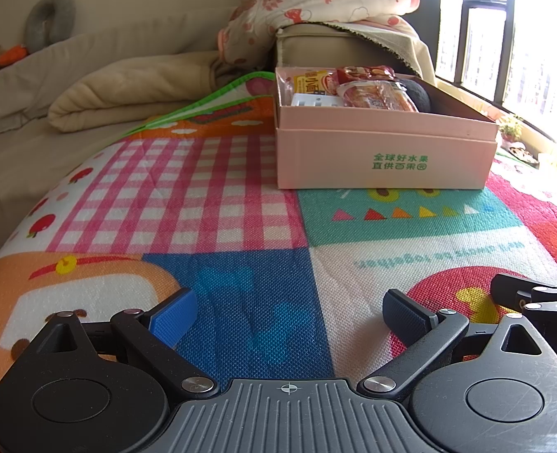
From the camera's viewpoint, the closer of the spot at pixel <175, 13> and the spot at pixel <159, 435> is the spot at pixel <159, 435>.
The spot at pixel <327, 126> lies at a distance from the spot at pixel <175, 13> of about 99 centimetres.
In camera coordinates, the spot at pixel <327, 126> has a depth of 21 centimetres.
